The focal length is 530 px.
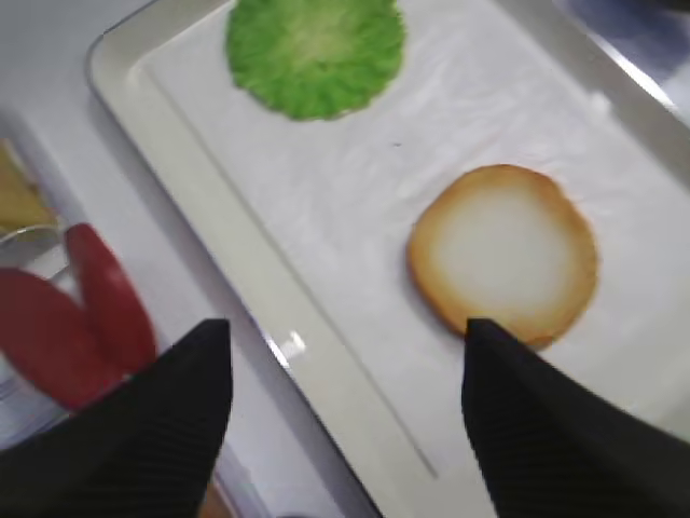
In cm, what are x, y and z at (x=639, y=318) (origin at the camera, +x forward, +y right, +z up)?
(27.9, 15.4, -4.4)

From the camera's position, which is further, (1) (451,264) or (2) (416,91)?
(2) (416,91)

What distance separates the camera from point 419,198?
0.307 metres

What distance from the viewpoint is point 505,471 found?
96 mm

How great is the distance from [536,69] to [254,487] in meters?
0.286

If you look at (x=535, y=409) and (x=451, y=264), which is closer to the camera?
(x=535, y=409)

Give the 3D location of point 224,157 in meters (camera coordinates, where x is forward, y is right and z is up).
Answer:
(0.327, -0.075, 0.048)

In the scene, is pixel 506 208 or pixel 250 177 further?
pixel 250 177

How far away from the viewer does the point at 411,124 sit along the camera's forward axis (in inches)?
12.57

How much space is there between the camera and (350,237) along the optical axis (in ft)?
1.002

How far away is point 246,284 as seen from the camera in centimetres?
30.4

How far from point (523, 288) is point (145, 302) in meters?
0.214

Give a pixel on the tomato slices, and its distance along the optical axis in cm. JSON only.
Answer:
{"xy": [76, 328], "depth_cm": 27.5}

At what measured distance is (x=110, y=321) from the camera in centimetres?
25.8

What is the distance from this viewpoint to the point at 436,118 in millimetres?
318

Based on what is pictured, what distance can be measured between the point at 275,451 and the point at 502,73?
0.832ft

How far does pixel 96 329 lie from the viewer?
279 mm

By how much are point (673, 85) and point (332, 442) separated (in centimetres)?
28.2
